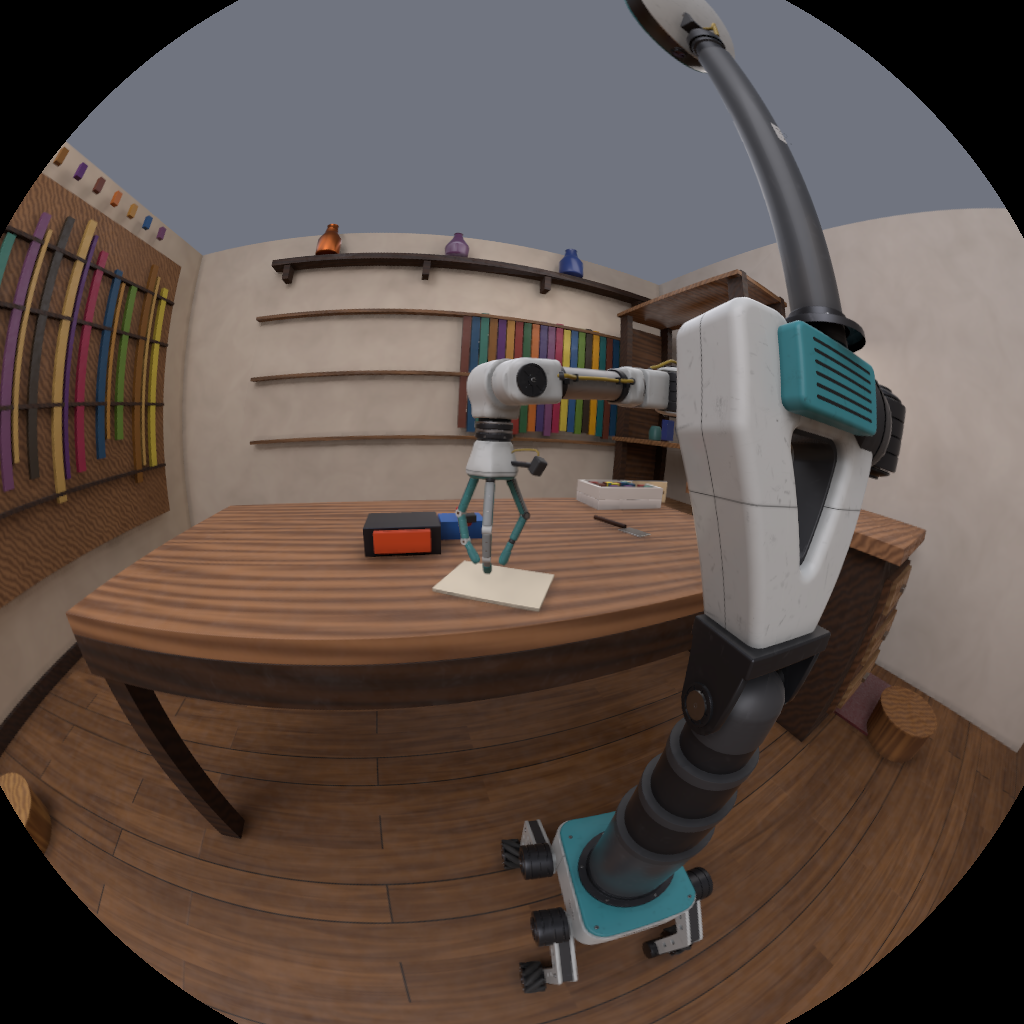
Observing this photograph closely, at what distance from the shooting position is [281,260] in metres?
1.968

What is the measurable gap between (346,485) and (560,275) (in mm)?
2729

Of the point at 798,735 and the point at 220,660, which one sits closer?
the point at 220,660

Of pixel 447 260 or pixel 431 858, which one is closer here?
pixel 431 858

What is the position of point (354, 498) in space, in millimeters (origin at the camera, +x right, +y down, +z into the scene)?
(-1386, -119, 2867)

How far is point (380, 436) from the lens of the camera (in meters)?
2.720

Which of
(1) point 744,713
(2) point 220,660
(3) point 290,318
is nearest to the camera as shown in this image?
(1) point 744,713

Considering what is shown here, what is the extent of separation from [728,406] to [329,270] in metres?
3.412

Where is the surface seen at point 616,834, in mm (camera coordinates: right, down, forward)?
(151, 467, 337)

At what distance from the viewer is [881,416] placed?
0.644 feet

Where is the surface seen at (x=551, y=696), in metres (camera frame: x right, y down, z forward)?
(0.180, 0.839, 1.433)

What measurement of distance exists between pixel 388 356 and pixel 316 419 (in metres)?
0.820

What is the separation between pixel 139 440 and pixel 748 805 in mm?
3994

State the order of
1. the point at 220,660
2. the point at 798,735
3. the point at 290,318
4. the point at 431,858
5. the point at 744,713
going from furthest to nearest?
the point at 290,318, the point at 798,735, the point at 431,858, the point at 220,660, the point at 744,713

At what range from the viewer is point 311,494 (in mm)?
2738

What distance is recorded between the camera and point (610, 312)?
3118mm

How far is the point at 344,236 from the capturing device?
221.3cm

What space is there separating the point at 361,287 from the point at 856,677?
13.810ft

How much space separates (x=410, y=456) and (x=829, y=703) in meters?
3.313

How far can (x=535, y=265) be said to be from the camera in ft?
9.149

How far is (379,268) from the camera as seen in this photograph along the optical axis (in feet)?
7.908

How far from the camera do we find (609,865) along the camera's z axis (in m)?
0.337

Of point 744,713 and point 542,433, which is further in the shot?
point 542,433
